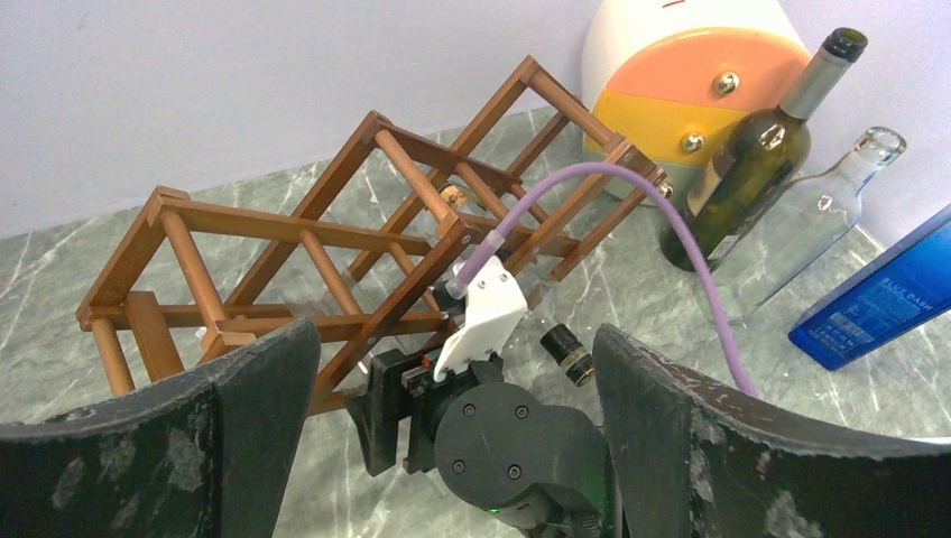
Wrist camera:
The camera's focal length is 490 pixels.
Would the centre of the photo get closer to the bottle at (757, 159) if the bottle at (757, 159) were nudged slightly leftward?

yes

Because of the black cap at (847, 42), which side of the frame is the safe lane, right or left?

left

